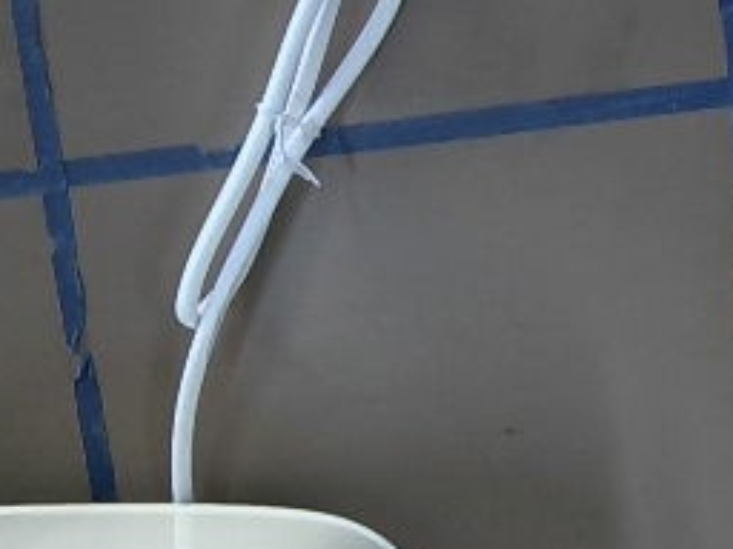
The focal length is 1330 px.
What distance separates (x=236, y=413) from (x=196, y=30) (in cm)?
13.6

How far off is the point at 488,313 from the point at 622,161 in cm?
7.1

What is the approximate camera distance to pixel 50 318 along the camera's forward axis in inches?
19.95

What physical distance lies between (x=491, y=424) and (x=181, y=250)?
127 mm

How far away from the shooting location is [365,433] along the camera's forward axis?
1.579ft

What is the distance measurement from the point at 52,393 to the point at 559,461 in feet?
0.615

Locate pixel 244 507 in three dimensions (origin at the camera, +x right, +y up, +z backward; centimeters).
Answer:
(-4.2, -8.2, -47.5)

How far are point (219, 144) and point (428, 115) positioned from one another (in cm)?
7.5

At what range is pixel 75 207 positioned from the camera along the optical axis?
0.500m

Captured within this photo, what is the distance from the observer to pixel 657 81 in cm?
44.5

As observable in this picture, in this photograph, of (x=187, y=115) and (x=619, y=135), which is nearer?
(x=619, y=135)

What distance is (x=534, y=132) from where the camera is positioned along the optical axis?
45.7 cm

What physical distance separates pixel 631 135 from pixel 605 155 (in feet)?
0.036

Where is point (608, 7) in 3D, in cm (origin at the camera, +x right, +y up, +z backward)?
(8.1, 9.0, -44.7)

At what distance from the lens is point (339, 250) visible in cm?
47.7

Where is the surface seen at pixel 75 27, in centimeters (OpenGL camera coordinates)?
(-10.0, 8.6, -49.4)

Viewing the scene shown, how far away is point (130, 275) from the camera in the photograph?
49.8 centimetres

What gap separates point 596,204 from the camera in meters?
0.454

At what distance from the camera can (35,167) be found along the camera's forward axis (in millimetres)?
502
